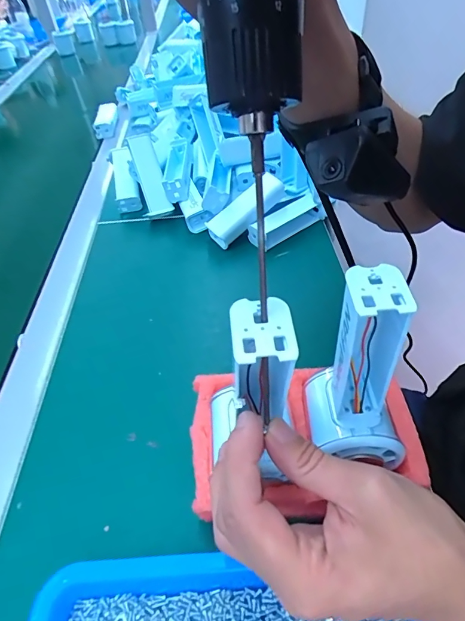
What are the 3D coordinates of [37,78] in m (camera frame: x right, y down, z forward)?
(-0.779, -0.924, 1.559)

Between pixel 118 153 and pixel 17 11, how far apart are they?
59.01 inches

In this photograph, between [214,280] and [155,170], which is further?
[155,170]

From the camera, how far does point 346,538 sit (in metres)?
0.154

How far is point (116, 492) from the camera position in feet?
0.952

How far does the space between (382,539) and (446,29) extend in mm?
419

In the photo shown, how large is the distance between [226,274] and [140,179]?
0.209m

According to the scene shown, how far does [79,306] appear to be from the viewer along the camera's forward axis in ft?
1.340

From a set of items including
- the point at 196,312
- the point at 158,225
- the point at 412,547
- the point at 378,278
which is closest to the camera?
the point at 412,547

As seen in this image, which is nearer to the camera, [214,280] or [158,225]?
[214,280]

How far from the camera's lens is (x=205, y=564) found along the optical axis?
22.5cm

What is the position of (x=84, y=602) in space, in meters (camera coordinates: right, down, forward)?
(-0.086, 0.169, 0.227)

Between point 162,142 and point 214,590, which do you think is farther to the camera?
point 162,142

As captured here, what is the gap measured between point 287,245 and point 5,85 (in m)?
1.109

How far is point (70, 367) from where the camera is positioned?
14.02 inches

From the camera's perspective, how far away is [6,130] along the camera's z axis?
5.506ft

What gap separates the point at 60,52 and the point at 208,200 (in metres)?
1.465

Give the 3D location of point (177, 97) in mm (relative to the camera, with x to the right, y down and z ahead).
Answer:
(-86, -333, 610)

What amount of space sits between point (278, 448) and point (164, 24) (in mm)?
2006

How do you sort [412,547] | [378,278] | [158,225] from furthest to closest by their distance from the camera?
[158,225]
[378,278]
[412,547]

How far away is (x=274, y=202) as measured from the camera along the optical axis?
1.534 feet

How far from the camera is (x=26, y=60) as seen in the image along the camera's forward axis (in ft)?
4.601

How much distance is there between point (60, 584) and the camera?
220 millimetres
